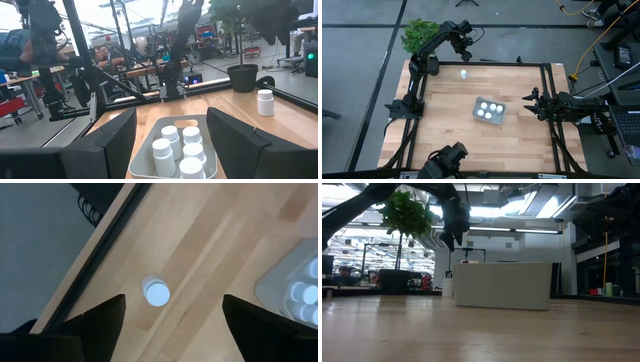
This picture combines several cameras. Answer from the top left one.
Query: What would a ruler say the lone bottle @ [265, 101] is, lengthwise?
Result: approx. 0.077 meters
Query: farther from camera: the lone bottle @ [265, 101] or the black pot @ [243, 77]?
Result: the black pot
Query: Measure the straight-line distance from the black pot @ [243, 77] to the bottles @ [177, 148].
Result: approx. 0.449 meters
